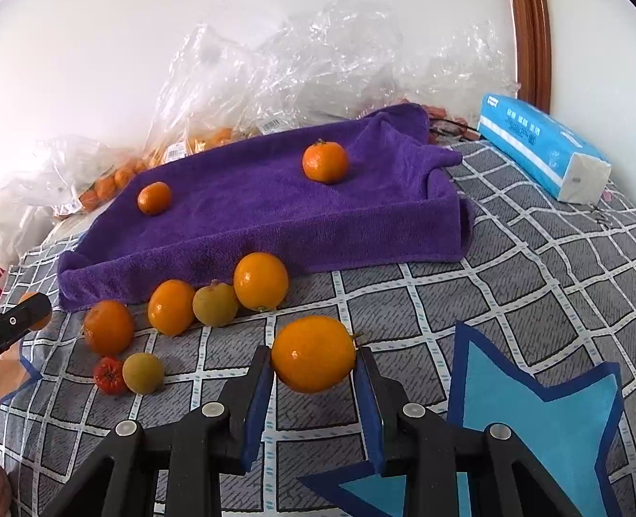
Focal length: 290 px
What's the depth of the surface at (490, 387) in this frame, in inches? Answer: 4
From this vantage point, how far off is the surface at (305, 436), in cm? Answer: 11
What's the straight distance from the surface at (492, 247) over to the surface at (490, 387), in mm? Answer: 100
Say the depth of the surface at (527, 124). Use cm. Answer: 22
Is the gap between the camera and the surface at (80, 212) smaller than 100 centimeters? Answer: yes
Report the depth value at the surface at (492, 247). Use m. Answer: 0.17
